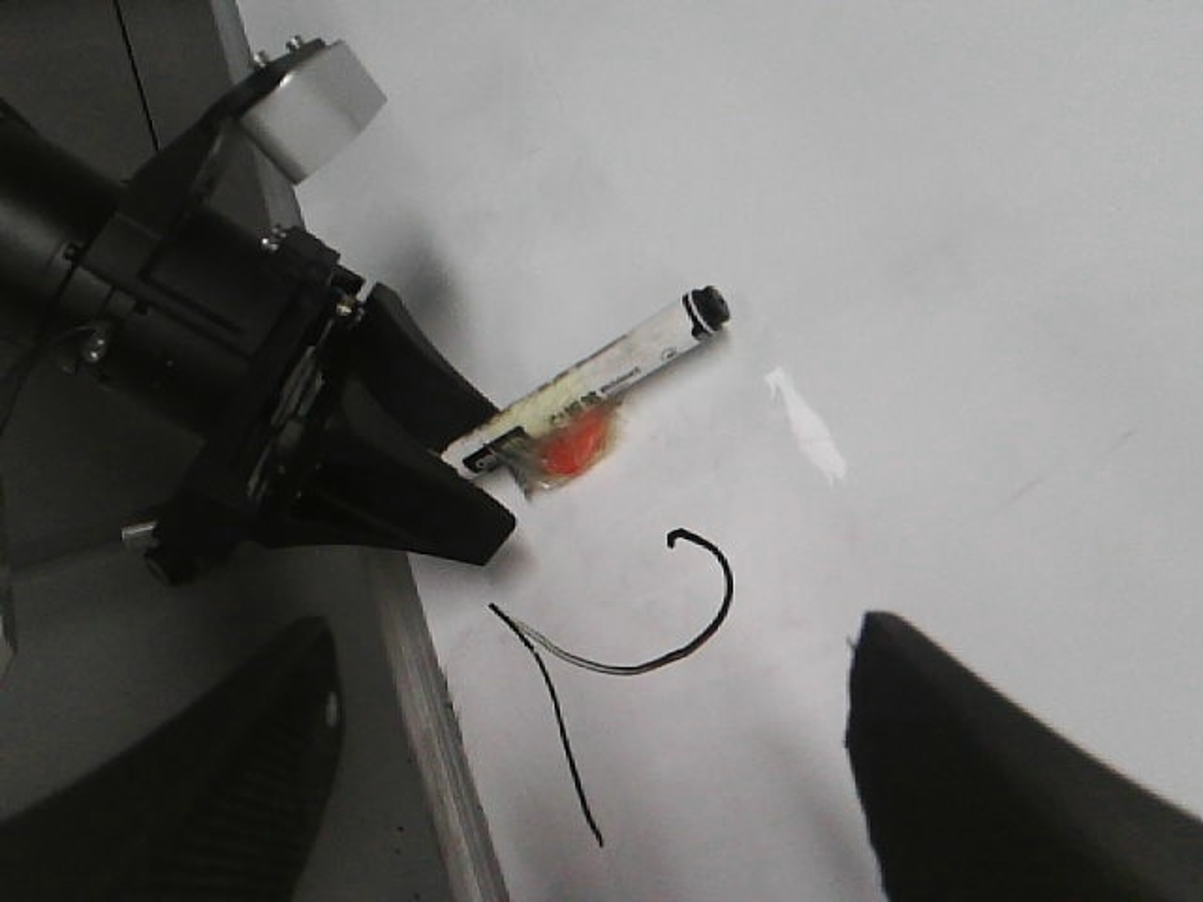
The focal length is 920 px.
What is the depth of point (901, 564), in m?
0.25
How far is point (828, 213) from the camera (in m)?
0.29
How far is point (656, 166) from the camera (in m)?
0.34
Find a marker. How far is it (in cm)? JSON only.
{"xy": [683, 327], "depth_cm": 28.9}
